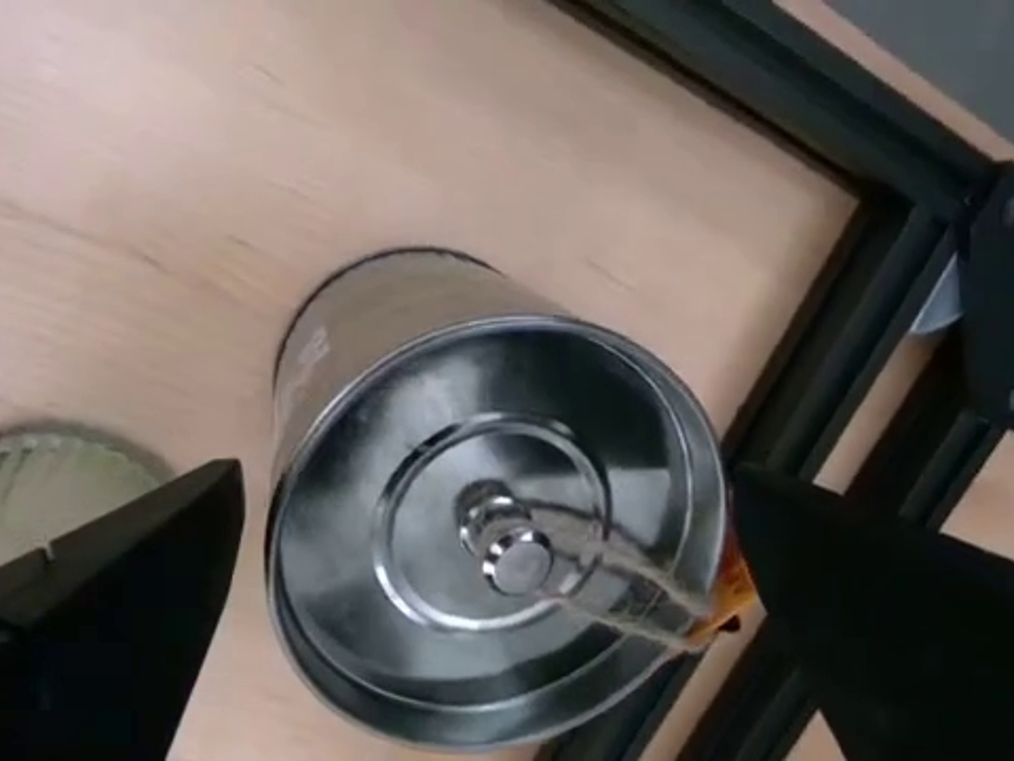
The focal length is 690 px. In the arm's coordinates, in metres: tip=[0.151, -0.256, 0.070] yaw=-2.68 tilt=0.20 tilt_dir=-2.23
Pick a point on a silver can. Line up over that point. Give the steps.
Silver can: at (499, 442)
Spot straight below the gripper: (475, 461)
Offset right in the image: about 0.005 m
Offset up in the image: about 0.003 m
Image right, in the arm's axes = (cos(yaw), sin(yaw)) = (cos(-2.68), sin(-2.68)) = (-0.895, -0.445)
Image up, in the arm's axes = (-sin(yaw), cos(yaw)) = (0.445, -0.895)
Move = offset right * image right + offset up * image up = 0.005 * (-0.895, -0.445) + 0.003 * (0.445, -0.895) = (-0.003, -0.005) m
Target = tip + move = (0.151, -0.256) + (-0.003, -0.005) = (0.148, -0.261) m
Length of the move = sqrt((-0.003)^2 + (-0.005)^2) = 0.006 m
Lined up to begin with (within 0.02 m)? 0.006 < 0.02, so yes
